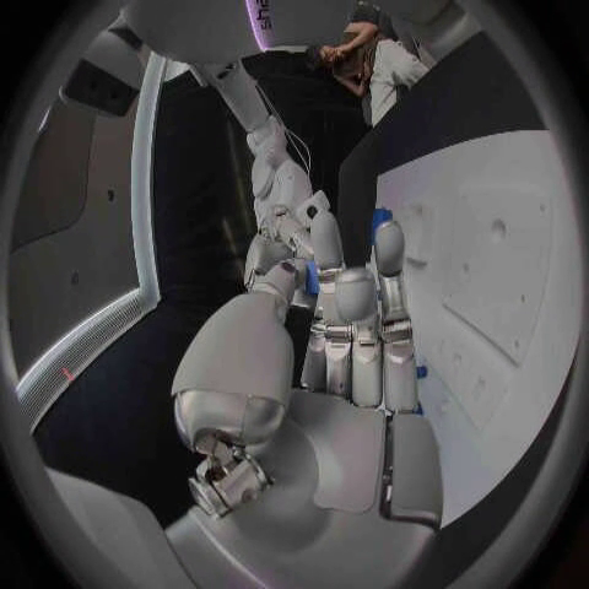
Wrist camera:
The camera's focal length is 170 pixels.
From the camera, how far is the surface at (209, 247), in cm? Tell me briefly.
About 115.3 cm from the camera.
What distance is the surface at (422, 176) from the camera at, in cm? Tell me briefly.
Approximately 17.3 cm.
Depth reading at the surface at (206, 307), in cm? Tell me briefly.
Somewhere near 135.4 cm.
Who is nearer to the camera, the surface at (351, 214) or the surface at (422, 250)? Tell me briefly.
It's the surface at (422, 250).
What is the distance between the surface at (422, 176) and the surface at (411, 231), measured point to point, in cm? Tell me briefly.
~7.1 cm
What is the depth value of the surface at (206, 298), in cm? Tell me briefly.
Looks like 138.6 cm.
